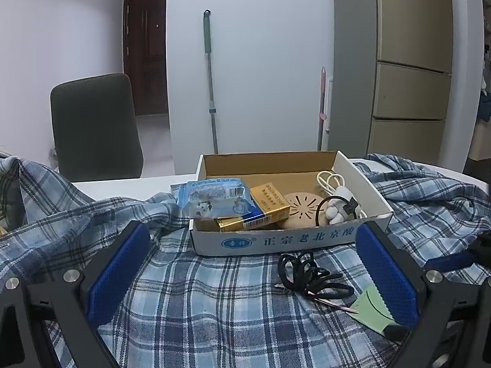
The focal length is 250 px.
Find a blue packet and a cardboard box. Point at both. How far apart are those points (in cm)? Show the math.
Blue packet: pixel (211, 198), depth ≈ 25.8 cm
Cardboard box: pixel (292, 172), depth ≈ 43.0 cm
Offset across the image ≈ 11.3 cm
Depth offset = 43.0 − 25.8 = 17.2 cm
Distance = √(offset across the image² + depth offset²) = √(11.3² + 17.2²) = 20.6 cm
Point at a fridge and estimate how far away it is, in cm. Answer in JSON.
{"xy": [391, 77], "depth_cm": 92.4}
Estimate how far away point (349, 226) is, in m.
0.259
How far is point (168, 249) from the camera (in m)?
0.262
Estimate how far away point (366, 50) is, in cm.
98.2
